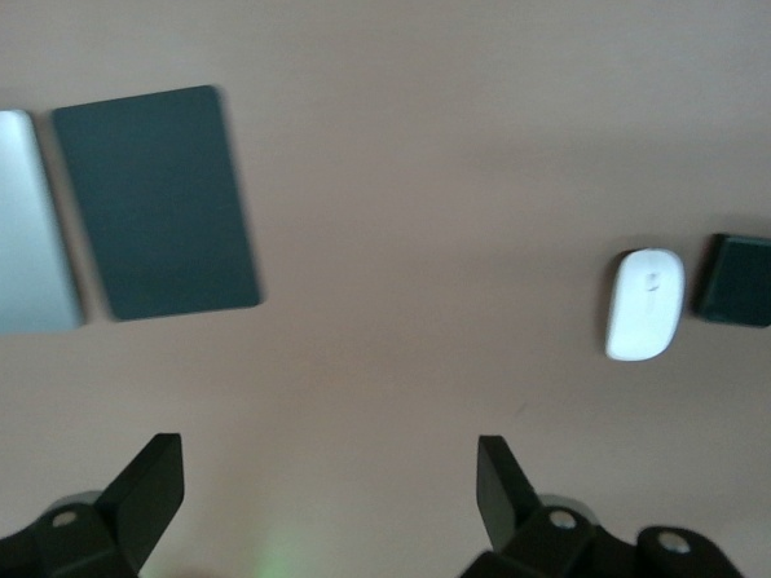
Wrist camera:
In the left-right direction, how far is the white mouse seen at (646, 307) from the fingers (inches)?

10.9 inches to the right

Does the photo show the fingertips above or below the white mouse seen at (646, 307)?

below

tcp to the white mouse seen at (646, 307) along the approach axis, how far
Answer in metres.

0.303 metres

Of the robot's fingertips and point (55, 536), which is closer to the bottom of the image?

point (55, 536)

